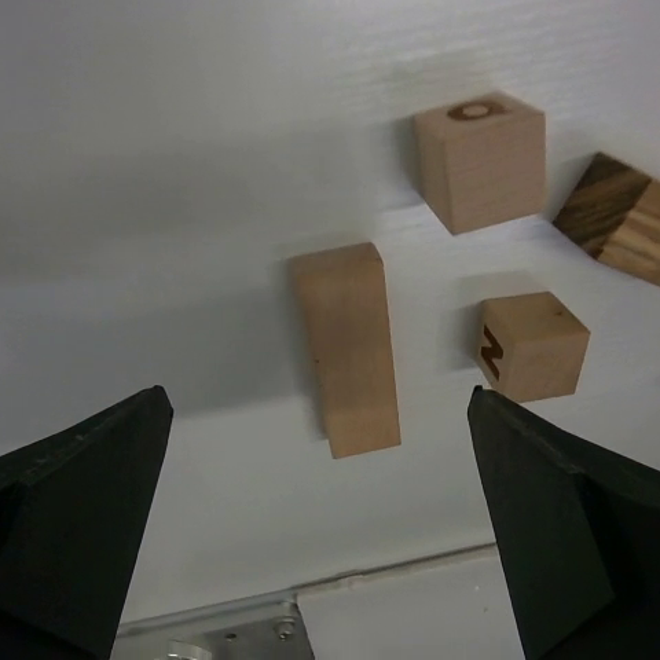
<question>Estimate how far from the lens the tan bar is. A rough figure will do.</question>
<answer>In camera coordinates, the tan bar has a depth of 8 inches.</answer>
<question>Give your best guess for how wide the tan bar is. A rough figure will do.</question>
<answer>Width-wise, the tan bar comes in at 1 inch.</answer>
